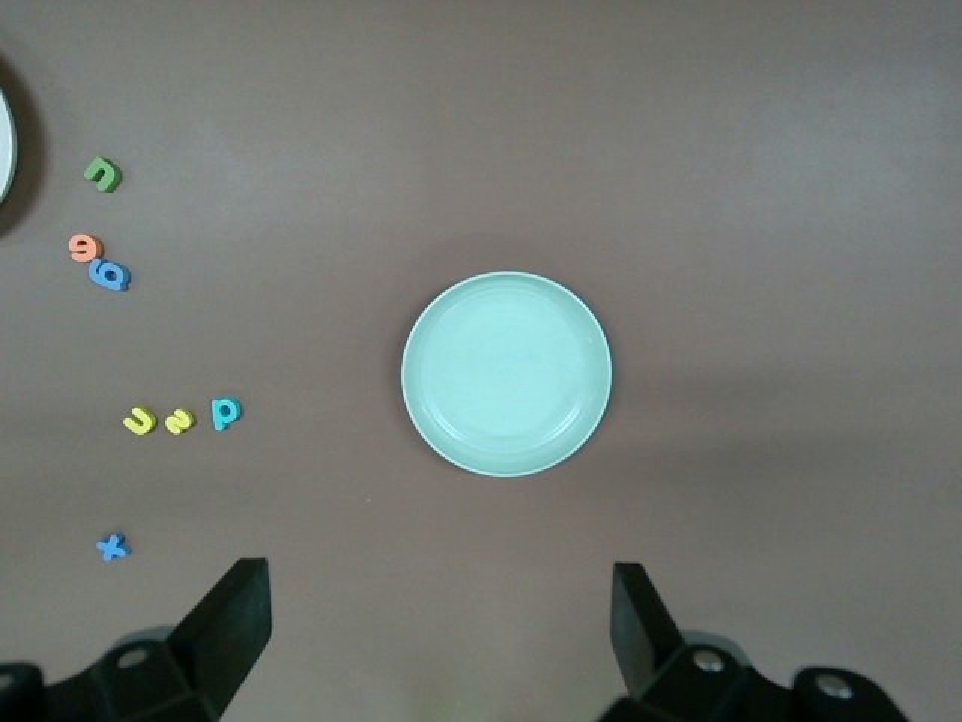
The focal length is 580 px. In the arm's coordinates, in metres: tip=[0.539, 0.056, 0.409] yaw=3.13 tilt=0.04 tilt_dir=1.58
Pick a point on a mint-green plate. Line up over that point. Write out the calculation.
Mint-green plate: at (505, 369)
Where the gripper would land: (469, 358)
Gap right in the picture ≈ 0.035 m
Gap up in the picture ≈ -0.011 m
Picture right, in the arm's axes = (cos(yaw), sin(yaw)) = (cos(3.13), sin(3.13)) = (-1.000, 0.012)
Picture up, in the arm's axes = (-sin(yaw), cos(yaw)) = (-0.012, -1.000)
Move = gap right × picture right + gap up × picture up = 0.035 × (-1.000, 0.012) + (-0.011) × (-0.012, -1.000) = (-0.035, 0.011) m
Goal = tip + move = (0.539, 0.056) + (-0.035, 0.011) = (0.504, 0.067) m
Length of the move = √((-0.035)² + 0.011²) = 0.037 m
Lined up before moving (within 0.02 m)? 0.037 ≥ 0.02, so no
